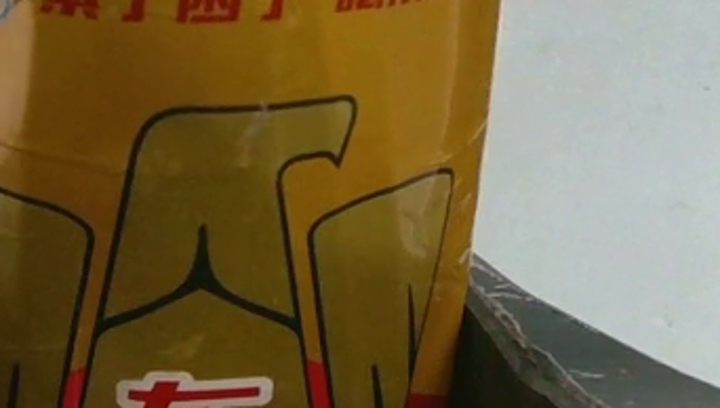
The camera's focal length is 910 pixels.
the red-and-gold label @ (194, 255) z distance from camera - 3.1 inches
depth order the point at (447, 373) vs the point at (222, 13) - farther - the point at (447, 373)
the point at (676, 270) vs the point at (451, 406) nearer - the point at (451, 406)
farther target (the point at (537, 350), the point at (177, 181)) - the point at (537, 350)
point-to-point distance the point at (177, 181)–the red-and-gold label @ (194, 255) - 0.3 inches
